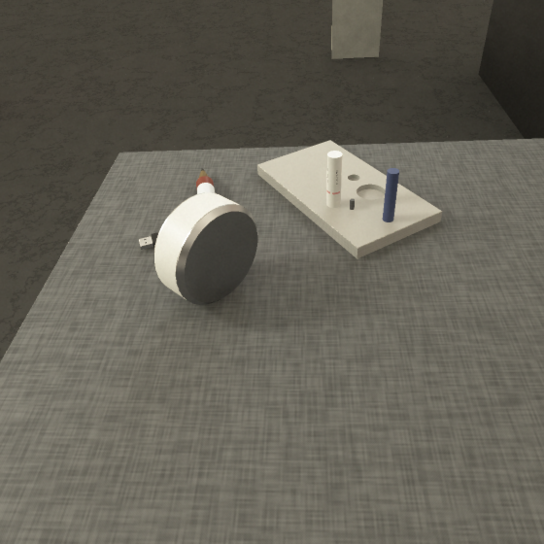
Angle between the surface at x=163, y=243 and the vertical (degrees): 35
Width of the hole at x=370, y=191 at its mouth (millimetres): 29
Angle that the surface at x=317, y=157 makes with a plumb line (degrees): 90
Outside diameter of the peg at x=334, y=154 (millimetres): 14
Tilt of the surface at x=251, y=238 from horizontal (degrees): 90
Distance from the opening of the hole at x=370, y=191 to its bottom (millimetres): 6
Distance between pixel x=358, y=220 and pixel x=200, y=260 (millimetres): 170
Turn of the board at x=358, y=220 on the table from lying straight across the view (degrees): 60
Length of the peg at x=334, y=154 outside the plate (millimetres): 54
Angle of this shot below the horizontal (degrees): 41
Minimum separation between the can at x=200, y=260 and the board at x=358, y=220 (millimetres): 82
